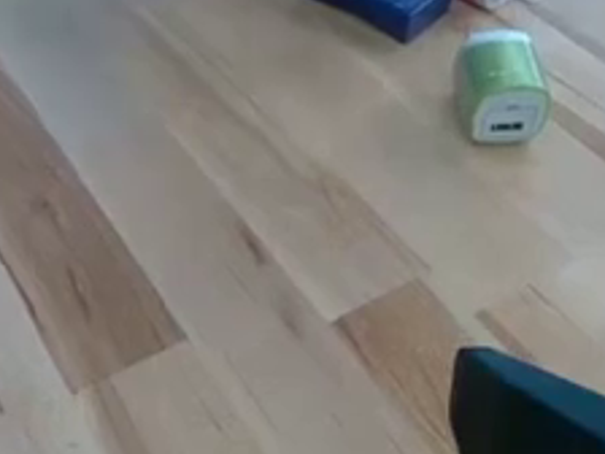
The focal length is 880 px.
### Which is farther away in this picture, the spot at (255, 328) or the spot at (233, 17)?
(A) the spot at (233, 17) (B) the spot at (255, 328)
A

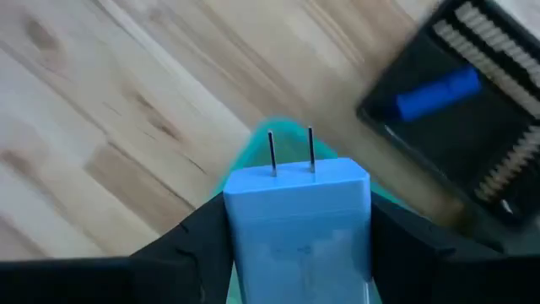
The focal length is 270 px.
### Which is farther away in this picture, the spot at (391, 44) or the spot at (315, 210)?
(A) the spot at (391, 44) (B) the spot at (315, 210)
A

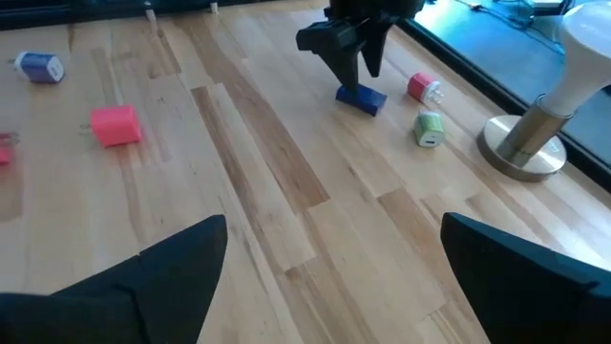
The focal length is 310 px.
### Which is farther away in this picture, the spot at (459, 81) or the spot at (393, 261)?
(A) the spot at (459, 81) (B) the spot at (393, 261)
A

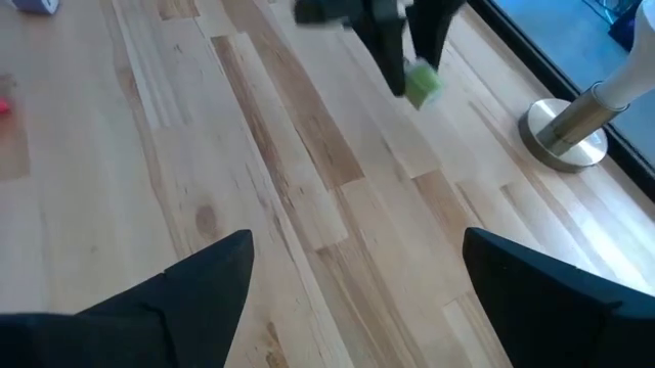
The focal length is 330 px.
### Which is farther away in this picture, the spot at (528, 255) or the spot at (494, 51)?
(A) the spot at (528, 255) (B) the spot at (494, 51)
B

